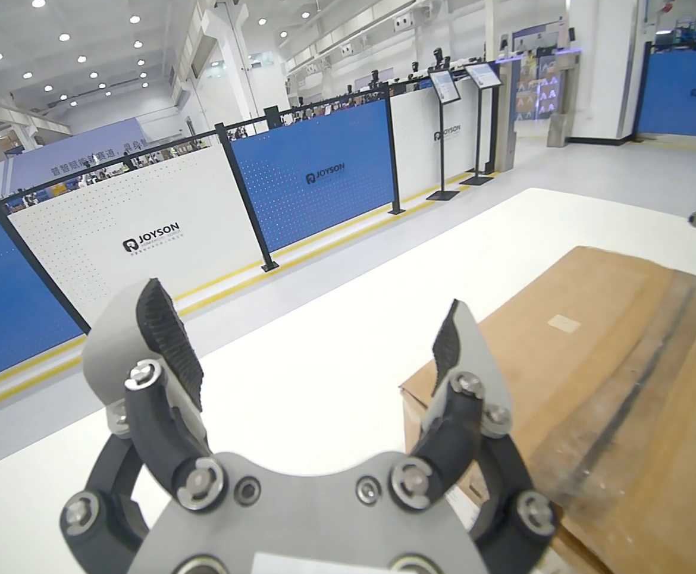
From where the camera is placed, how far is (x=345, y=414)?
401 mm

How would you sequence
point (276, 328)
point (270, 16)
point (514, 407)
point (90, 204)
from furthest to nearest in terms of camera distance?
1. point (270, 16)
2. point (90, 204)
3. point (276, 328)
4. point (514, 407)

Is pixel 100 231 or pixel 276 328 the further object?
pixel 100 231

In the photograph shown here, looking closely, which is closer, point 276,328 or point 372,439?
point 372,439

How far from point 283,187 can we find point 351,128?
2.576 ft

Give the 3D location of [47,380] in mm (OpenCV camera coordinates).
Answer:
(-2152, 673, 1717)

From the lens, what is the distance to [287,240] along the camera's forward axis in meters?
2.57

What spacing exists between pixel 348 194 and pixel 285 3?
195.15 inches

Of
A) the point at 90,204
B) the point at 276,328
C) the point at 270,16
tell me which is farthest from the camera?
the point at 270,16

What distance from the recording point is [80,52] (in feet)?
13.38

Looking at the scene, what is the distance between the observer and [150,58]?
4960 millimetres

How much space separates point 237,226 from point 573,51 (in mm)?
4502

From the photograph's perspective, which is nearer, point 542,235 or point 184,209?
point 542,235

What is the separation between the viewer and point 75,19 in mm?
3366

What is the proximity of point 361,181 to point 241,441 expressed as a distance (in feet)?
8.69

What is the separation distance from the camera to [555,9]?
11.826 feet

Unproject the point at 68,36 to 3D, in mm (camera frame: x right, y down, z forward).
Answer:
(-4349, -3976, 3601)

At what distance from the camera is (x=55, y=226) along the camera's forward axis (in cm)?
159.3

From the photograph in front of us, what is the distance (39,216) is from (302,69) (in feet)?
19.46

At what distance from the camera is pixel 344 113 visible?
235.0 centimetres

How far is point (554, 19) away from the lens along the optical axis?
12.057ft

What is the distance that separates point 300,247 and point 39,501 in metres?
2.46

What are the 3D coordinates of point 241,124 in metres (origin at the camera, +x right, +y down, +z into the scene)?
(-0.777, -1.196, 2.000)
